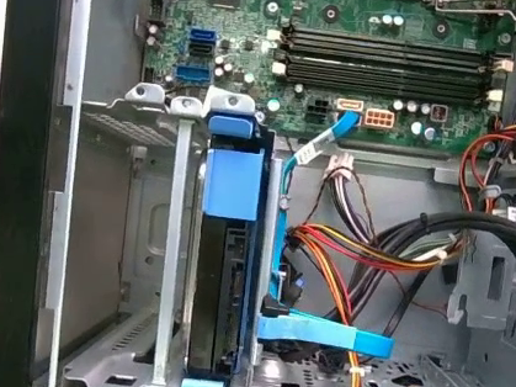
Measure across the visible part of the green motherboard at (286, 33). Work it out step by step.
Physical span: about 24.5 cm
Edge pixels: (148, 24), (511, 50)
Span in the image = sqrt((511 - 148)^2 + (50 - 24)^2) = 364 px
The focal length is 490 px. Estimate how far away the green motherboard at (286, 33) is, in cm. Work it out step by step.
Depth = focal length * physical span / span in the image = 490 * 24.5 / 364 = 33.0 cm
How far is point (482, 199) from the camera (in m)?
0.317
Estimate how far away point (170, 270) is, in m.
0.198
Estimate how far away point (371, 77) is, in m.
0.325
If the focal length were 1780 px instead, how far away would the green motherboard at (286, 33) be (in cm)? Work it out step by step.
Depth = focal length * physical span / span in the image = 1780 * 24.5 / 364 = 119.8 cm
